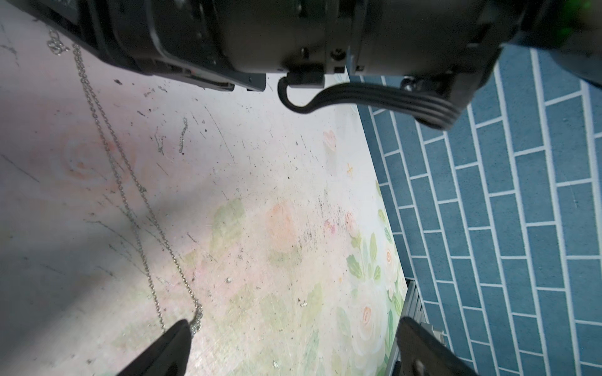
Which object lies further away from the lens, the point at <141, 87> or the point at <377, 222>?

point at <377, 222>

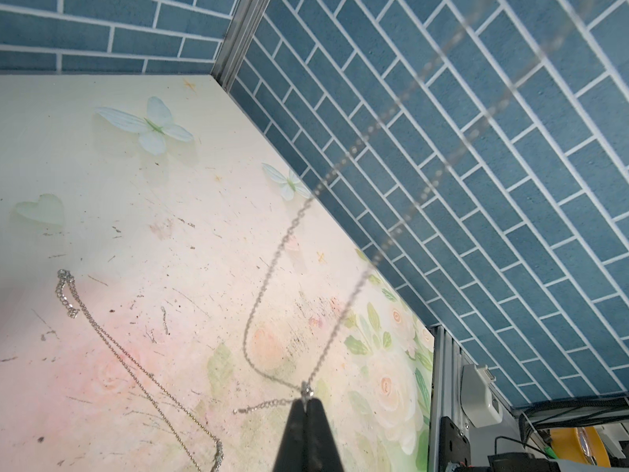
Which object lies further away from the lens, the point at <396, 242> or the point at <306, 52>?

point at <396, 242>

